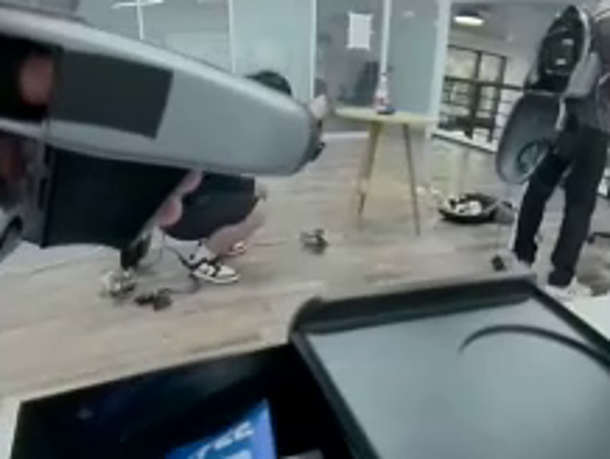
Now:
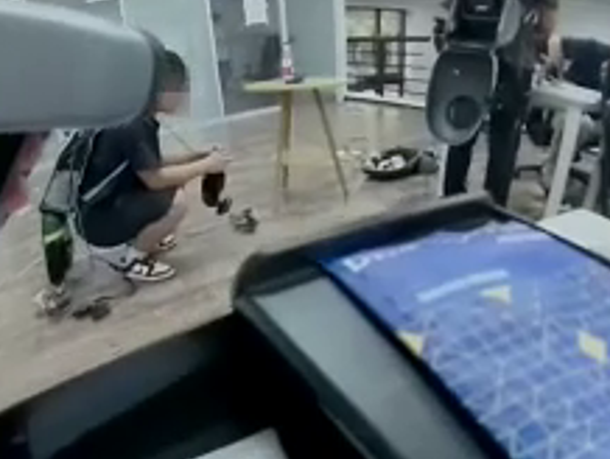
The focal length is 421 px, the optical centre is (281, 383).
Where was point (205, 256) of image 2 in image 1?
[270, 267]
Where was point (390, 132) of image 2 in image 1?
[472, 176]
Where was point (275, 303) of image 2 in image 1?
[325, 344]
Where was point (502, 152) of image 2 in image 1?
[576, 217]
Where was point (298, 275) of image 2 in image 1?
[350, 321]
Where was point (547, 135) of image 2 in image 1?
out of view
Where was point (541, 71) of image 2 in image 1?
out of view
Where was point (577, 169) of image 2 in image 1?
out of view
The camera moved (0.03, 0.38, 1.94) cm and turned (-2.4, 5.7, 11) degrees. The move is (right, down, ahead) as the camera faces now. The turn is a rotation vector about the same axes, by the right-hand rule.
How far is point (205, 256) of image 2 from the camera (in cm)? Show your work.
Same point in image 1: (270, 267)
Lens distortion: small
Corrected for the turn = (270, 267) rotated by (2.4, -5.7, -11) degrees = (203, 255)
Shift in x = 203 - 205 = -2 px, too small to triangulate
Estimated depth ~ 204.9 cm
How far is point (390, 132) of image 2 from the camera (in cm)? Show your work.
Same point in image 1: (472, 176)
Lens distortion: too large to triangulate
Estimated depth ~ 364.1 cm
